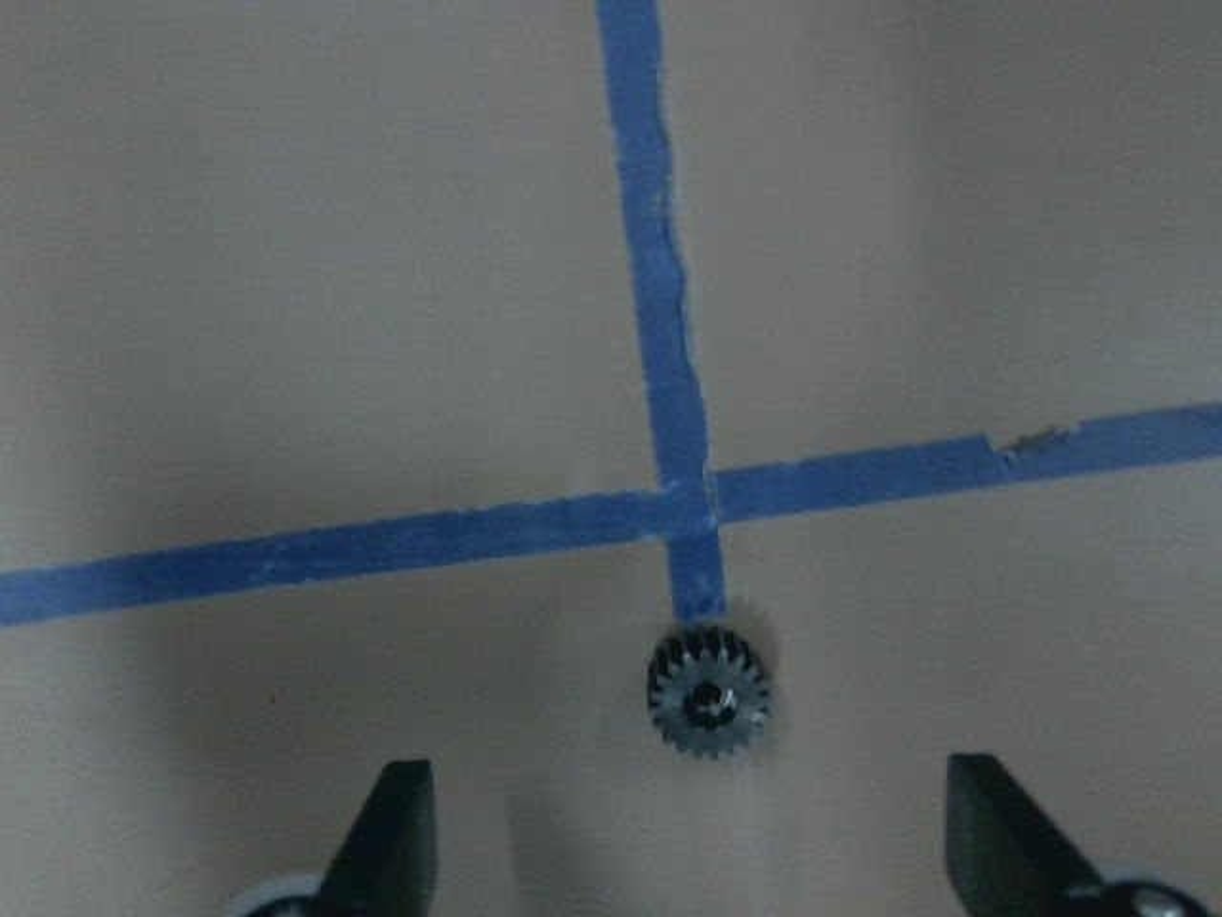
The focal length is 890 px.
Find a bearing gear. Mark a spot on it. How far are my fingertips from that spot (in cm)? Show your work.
Where the fingertips would meet: pixel (684, 779), depth ~ 16.0 cm
Bearing gear: pixel (711, 692), depth ~ 16.3 cm
Forward = object depth - fingertip depth = 16.3 - 16.0 = 0.3 cm
Right of the fingertips ~ 0.5 cm
Down from the fingertips ~ -1.5 cm
Total distance = sqrt(forward**2 + right**2 + down**2) = sqrt(0.3**2 + 0.5**2 + (-1.5)**2) = 1.6 cm
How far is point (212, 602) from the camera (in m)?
0.165
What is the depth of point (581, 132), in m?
0.148
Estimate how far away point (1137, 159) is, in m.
0.149
